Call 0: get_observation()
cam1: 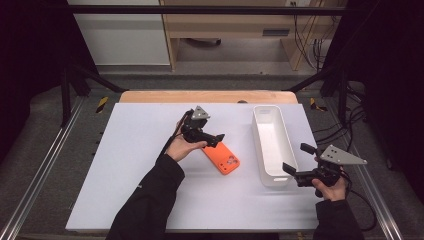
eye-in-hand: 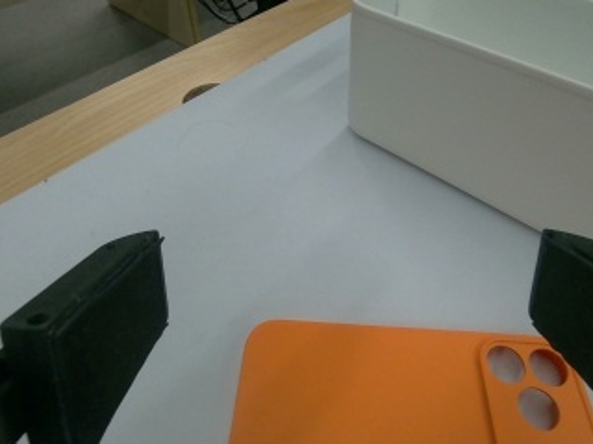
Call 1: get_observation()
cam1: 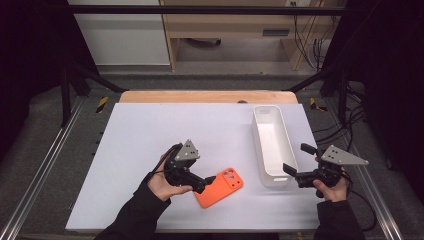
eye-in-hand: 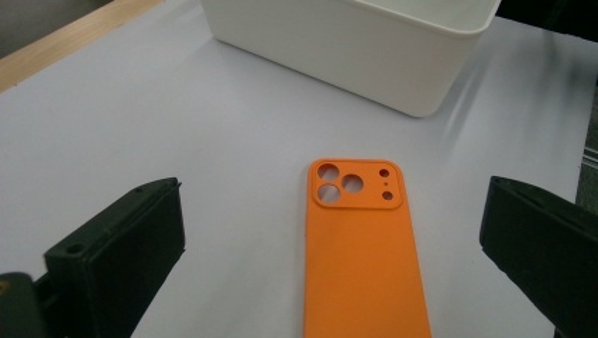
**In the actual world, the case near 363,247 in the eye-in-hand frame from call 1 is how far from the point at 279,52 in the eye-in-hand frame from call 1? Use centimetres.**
21.0

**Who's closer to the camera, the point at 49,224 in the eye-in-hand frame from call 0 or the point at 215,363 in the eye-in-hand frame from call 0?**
point at 215,363 in the eye-in-hand frame from call 0

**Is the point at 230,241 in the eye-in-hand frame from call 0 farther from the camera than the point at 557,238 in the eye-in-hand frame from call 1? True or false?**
true

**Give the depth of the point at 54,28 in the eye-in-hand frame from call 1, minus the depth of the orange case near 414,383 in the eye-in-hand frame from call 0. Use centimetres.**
123.9

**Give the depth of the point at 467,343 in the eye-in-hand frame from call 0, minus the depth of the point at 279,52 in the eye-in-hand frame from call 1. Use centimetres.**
-12.8

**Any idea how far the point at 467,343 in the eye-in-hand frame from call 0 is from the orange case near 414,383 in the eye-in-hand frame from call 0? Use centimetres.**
3.3

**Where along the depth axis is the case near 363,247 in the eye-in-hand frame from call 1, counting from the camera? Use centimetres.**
21.1

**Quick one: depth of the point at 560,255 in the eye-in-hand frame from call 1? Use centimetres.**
6.7

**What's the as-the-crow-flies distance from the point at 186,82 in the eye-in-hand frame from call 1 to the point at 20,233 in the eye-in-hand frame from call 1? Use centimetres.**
18.9

